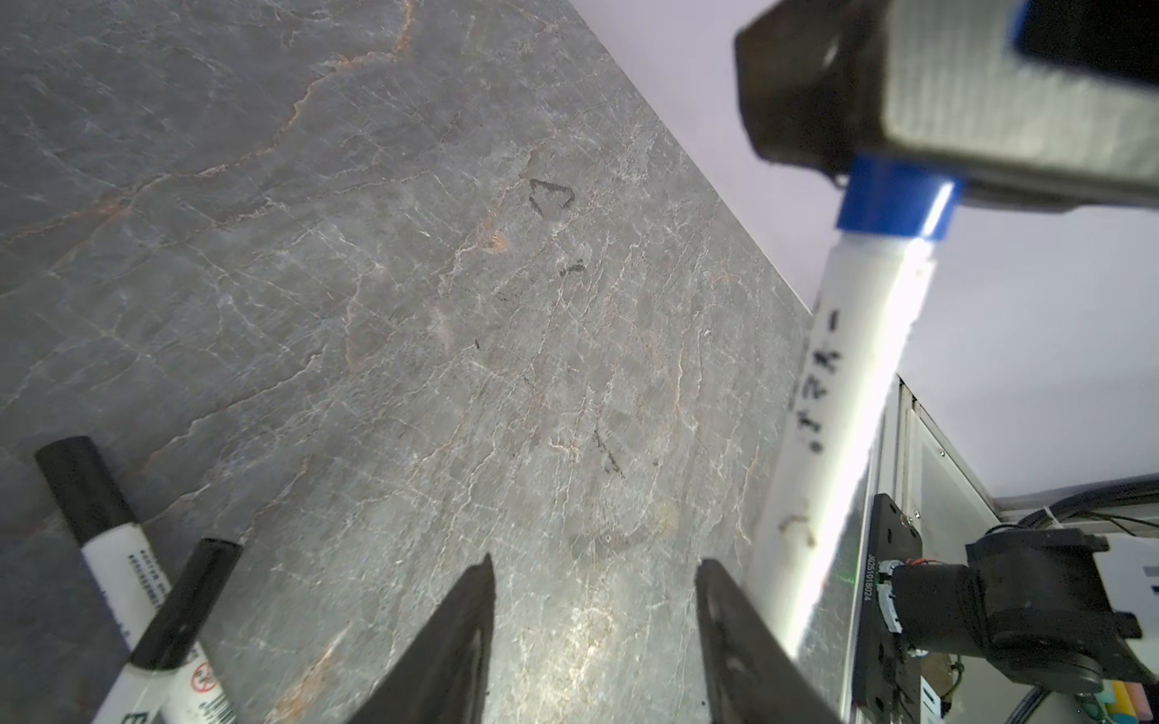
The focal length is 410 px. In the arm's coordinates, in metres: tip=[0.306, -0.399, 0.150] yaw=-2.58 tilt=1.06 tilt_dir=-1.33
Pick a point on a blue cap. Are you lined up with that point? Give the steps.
Blue cap: at (897, 201)
Spot straight below the gripper: (443, 597)
Gap right in the image ~ 0.000 m
Gap up in the image ~ 0.041 m
Image right, in the arm's axes = (cos(yaw), sin(yaw)) = (cos(-2.58), sin(-2.58)) = (-0.846, -0.533)
Image up, in the arm's axes = (-sin(yaw), cos(yaw)) = (0.533, -0.846)
Move = gap right * image right + gap up * image up = 0.000 * (-0.846, -0.533) + 0.041 * (0.533, -0.846) = (0.022, -0.035) m
New position = tip + move = (0.306, -0.399) + (0.022, -0.035) = (0.328, -0.434) m
Distance to move = sqrt(0.022**2 + (-0.035)**2) = 0.041 m
Lined up (within 0.02 m)? 0.041 >= 0.02, so no
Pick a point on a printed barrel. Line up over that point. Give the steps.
Printed barrel: at (841, 407)
Spot straight below the gripper: (443, 597)
Gap right in the image ~ 0.008 m
Gap up in the image ~ 0.022 m
Image right, in the arm's axes = (cos(yaw), sin(yaw)) = (cos(-2.58), sin(-2.58)) = (-0.846, -0.533)
Image up, in the arm's axes = (-sin(yaw), cos(yaw)) = (0.533, -0.846)
Move = gap right * image right + gap up * image up = 0.008 * (-0.846, -0.533) + 0.022 * (0.533, -0.846) = (0.005, -0.023) m
New position = tip + move = (0.306, -0.399) + (0.005, -0.023) = (0.311, -0.422) m
Distance to move = sqrt(0.005**2 + (-0.023)**2) = 0.024 m
Lined up already (within 0.02 m)? 0.024 >= 0.02, so no
